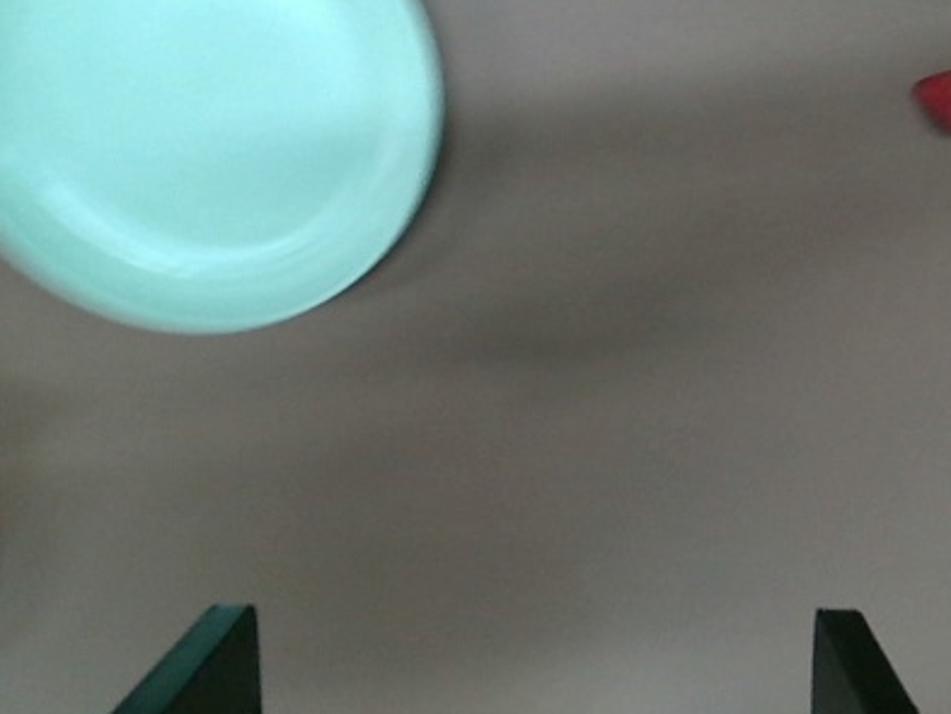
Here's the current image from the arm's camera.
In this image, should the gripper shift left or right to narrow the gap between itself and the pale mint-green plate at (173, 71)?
left
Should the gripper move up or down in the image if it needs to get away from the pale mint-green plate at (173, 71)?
down
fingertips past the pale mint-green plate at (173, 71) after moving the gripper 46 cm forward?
yes
